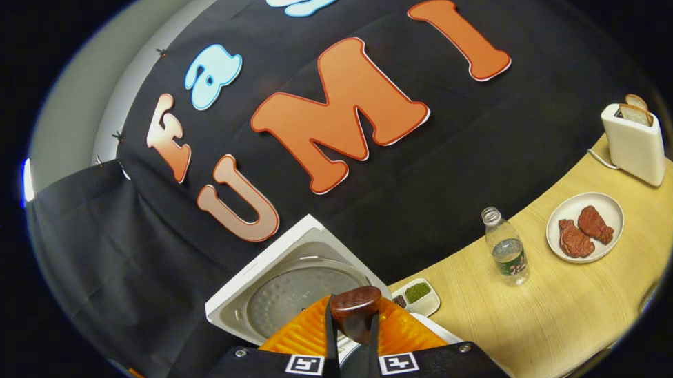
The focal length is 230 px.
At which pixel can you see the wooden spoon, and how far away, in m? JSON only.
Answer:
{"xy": [354, 306], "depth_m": 0.104}

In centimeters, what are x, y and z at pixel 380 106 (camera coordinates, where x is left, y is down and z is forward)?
(-9.7, -21.2, 45.8)

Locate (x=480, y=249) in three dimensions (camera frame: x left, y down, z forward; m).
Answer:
(-0.383, 0.182, 0.479)

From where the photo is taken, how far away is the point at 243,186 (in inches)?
24.34

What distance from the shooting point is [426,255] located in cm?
58.4

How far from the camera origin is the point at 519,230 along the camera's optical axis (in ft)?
1.34

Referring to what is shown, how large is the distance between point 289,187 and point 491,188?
54.2 cm

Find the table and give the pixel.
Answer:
(560, 316)

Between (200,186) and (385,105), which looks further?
(200,186)

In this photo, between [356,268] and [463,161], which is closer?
[356,268]

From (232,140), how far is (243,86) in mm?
178

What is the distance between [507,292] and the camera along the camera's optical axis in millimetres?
299

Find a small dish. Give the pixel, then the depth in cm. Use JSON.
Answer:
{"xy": [416, 297], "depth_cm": 49.0}

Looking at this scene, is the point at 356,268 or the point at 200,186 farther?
the point at 200,186

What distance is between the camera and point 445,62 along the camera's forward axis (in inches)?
14.99

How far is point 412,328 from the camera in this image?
0.283 feet

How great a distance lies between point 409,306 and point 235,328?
1.431 ft

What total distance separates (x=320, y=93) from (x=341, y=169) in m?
0.22

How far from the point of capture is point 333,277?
271mm

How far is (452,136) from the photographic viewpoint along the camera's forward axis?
44.8 cm
